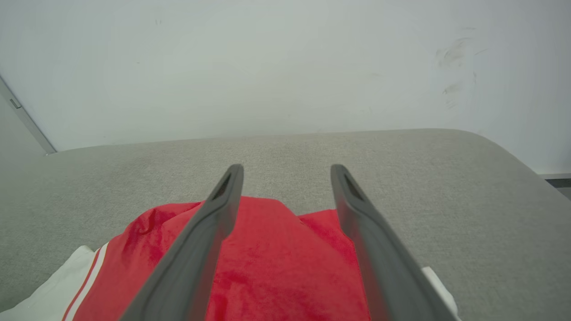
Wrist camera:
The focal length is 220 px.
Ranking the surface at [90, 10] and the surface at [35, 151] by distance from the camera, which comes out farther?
the surface at [35, 151]
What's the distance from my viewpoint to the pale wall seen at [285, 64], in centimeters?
~58.4 centimetres
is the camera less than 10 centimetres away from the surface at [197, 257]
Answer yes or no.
yes
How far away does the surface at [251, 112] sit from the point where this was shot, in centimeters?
~66.7 centimetres
